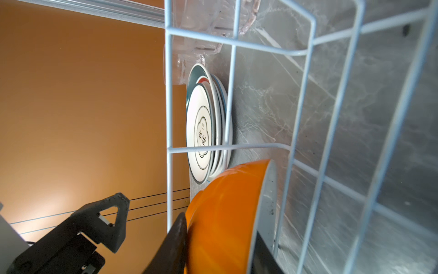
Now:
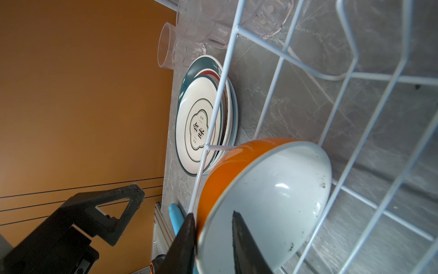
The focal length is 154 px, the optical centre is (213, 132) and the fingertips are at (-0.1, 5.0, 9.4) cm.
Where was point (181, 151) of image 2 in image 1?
[192, 160]
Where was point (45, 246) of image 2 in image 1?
[53, 250]
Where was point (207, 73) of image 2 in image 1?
[202, 81]
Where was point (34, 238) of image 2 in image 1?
[45, 244]
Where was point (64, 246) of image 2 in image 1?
[70, 250]
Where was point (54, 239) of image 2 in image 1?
[60, 244]
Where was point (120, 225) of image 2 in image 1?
[115, 232]
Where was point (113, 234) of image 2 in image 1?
[111, 240]
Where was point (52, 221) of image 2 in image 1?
[61, 228]
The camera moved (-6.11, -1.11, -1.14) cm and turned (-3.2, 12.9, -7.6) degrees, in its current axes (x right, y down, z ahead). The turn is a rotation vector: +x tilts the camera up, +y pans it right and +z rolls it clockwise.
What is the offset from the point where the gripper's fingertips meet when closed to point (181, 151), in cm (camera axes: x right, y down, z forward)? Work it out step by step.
Match in image 1: (192, 160)
Lens distortion: small
With the camera's turn undone = (192, 160) rotated by (3.2, -12.9, 7.6) degrees = (152, 147)
Shift in x = 152 - 181 = -29 px
Pixels from centre = 152 - 213 = -61 px
Depth = (focal length · move right - pixels from centre · move ahead) / shift = (154 · (-6.11) - (-61) · (-1.14)) / (-29) = (-940.94 - 69.54) / (-29) = -1010.48 / (-29) = 34.8 cm
Right of the camera ≈ -7.2 cm
Down from the camera ≈ 4.0 cm
Offset = (right, down, depth) - fingertips = (-7.2, 4.0, 34.8) - (-0.1, 5.0, 9.4) = (-7.1, -1.0, 25.4) cm
Between the fingers? no
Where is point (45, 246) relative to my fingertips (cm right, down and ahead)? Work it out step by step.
Match in image 1: (53, 250)
Lens distortion: small
With the camera's turn undone = (53, 250) rotated by (3.2, -12.9, 7.6) degrees = (-53, 244)
Shift in x = -53 - 45 = -98 px
Pixels from centre = -53 - 213 = -266 px
Depth = (focal length · move right - pixels from centre · move ahead) / shift = (154 · (-6.11) - (-266) · (-1.14)) / (-98) = (-940.94 - 303.24) / (-98) = -1244.18 / (-98) = 12.7 cm
Right of the camera ≈ -14.0 cm
Down from the camera ≈ 8.8 cm
Offset = (right, down, depth) - fingertips = (-14.0, 8.8, 12.7) - (-0.1, 5.0, 9.4) = (-13.9, 3.8, 3.3) cm
Between the fingers? no
